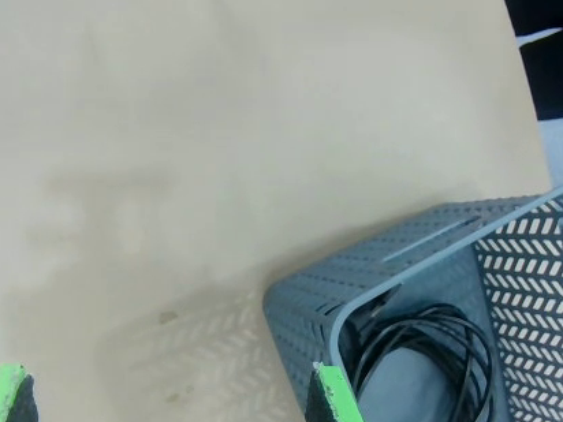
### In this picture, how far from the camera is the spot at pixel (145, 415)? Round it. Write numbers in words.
Thirty-four centimetres.

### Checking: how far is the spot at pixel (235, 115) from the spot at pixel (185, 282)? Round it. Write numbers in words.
Twelve centimetres.

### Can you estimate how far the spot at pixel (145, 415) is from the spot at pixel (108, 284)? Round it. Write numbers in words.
Ten centimetres.

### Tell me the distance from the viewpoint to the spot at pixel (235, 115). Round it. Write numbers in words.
Thirty-five centimetres.

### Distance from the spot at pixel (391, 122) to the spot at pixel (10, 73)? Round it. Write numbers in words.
Twenty-seven centimetres.

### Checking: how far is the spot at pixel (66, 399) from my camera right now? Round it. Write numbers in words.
Thirty-two centimetres.

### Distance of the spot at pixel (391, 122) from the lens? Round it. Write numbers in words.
Thirty-four centimetres.

